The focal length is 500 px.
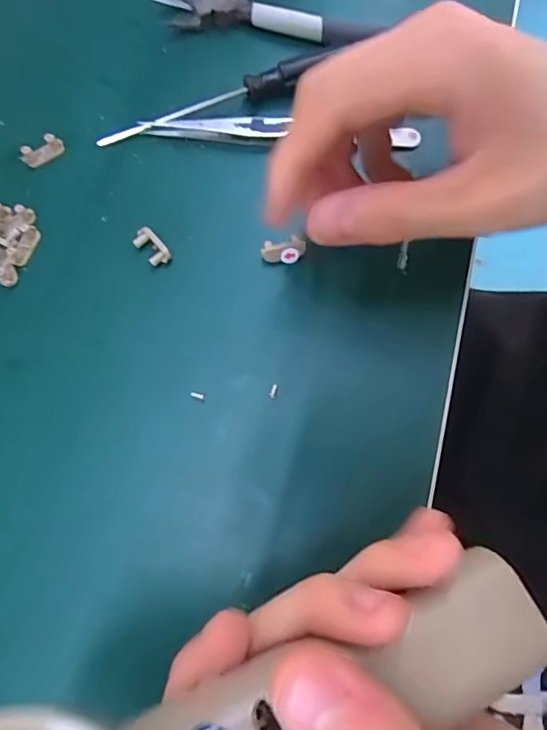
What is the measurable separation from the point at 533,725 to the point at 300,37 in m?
0.39

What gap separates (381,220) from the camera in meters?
0.17

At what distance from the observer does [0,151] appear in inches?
9.55

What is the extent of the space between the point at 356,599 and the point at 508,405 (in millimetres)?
260

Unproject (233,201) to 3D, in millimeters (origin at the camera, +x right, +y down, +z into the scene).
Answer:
(-19, -77, 234)

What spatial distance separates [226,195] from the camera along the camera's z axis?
0.769ft

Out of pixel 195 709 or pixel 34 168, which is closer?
pixel 195 709

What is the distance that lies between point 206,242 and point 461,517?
23.9 cm

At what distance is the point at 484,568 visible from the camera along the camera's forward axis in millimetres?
142

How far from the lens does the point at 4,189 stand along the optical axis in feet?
0.77

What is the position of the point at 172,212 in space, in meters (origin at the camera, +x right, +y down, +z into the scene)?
(-0.048, -0.072, 0.235)

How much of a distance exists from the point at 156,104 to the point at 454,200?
163 mm

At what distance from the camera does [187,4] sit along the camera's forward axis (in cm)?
26.2

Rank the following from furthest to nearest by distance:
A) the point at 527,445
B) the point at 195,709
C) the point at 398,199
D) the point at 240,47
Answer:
1. the point at 527,445
2. the point at 240,47
3. the point at 398,199
4. the point at 195,709

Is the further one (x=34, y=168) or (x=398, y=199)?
(x=34, y=168)

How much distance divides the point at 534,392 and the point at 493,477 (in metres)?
0.06

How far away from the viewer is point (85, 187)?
23.5 centimetres

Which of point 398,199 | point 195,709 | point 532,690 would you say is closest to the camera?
point 195,709

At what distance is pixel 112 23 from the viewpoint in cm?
26.3

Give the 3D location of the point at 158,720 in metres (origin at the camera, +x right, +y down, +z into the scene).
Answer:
(-0.026, 0.079, 0.111)

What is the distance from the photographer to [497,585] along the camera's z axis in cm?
13.9

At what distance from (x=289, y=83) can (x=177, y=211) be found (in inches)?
3.24

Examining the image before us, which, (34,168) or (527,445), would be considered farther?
(527,445)
